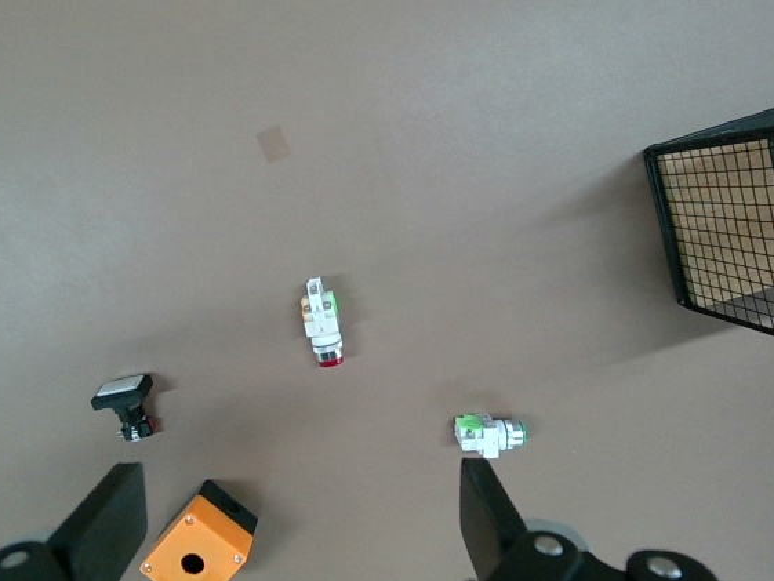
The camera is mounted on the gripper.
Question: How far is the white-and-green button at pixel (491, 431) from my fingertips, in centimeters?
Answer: approx 38.3 cm

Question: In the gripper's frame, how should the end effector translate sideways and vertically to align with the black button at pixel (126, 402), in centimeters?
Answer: left: 19.4 cm, down: 9.3 cm

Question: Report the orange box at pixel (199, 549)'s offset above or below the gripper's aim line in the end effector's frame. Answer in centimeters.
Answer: down: 22.5 cm

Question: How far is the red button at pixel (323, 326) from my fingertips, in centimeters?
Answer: approx 32.6 cm

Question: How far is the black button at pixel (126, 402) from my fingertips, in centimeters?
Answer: approx 40.0 cm

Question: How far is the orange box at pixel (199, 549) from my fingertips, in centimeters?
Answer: approx 40.2 cm

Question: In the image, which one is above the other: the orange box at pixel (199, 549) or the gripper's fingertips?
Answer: the gripper's fingertips

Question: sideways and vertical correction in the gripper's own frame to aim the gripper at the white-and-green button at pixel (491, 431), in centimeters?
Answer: right: 15.3 cm, down: 11.8 cm

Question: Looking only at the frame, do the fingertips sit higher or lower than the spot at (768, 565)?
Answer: higher

